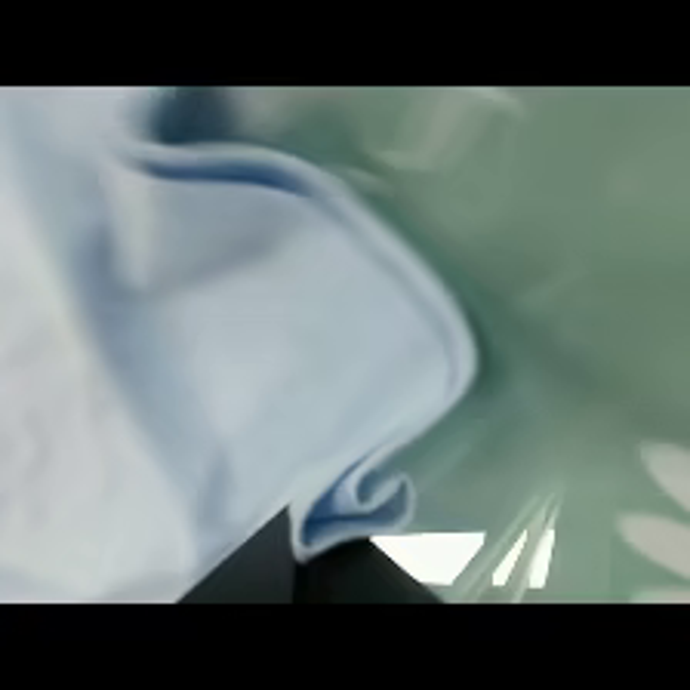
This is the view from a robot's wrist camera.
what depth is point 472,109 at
It's about 15.2 cm away.
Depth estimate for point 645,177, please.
I'd say 13.7 cm.
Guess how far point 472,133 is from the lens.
Close to 15.5 cm.
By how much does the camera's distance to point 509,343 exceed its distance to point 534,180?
2.4 cm.
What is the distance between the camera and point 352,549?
Approximately 15.7 cm.
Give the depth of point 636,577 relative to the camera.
Approximately 18.3 cm.
